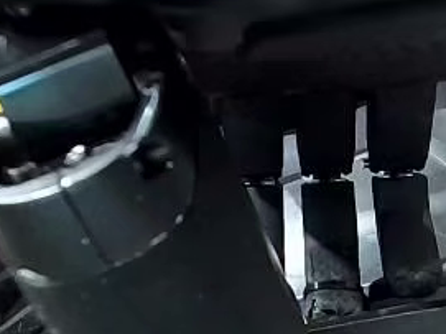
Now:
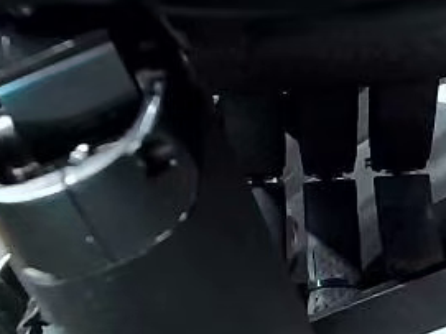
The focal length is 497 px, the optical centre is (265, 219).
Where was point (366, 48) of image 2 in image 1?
on the gripper
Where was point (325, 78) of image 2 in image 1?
on the gripper
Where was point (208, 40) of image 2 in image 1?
on the gripper
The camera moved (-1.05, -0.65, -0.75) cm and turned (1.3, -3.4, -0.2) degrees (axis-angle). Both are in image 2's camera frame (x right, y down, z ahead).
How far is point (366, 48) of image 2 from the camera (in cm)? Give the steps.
Same point in image 1: it moves with the camera, so can't triangulate
Estimated depth ~ 6.9 cm
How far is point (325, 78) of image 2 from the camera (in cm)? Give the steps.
Same point in image 1: it moves with the camera, so can't triangulate
Estimated depth ~ 8.3 cm
